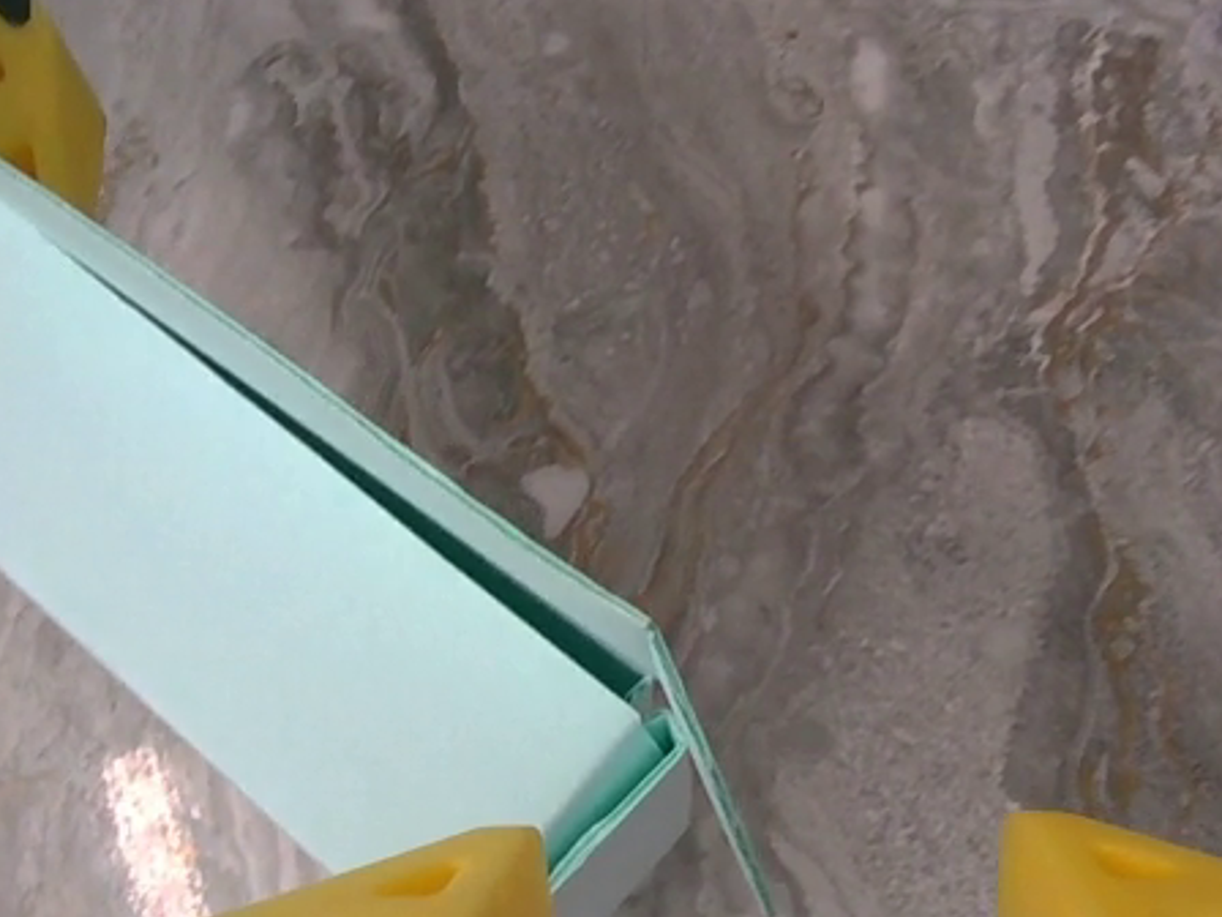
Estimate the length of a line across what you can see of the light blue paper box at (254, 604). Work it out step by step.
Physical span ≈ 4.6 cm
Endpoints: (171, 721), (377, 432)
Span in pixels = sqrt((377 - 171)^2 + (721 - 432)^2) = 355 px
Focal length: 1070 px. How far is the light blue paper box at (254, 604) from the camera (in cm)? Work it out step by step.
Depth = focal length * physical span / span in pixels = 1070 * 4.6 / 355 = 13.9 cm
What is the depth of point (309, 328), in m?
0.332
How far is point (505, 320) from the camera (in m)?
0.327
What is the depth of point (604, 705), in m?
0.139
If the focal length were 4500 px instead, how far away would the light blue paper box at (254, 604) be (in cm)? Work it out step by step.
Depth = focal length * physical span / span in pixels = 4500 * 4.6 / 355 = 58.3 cm
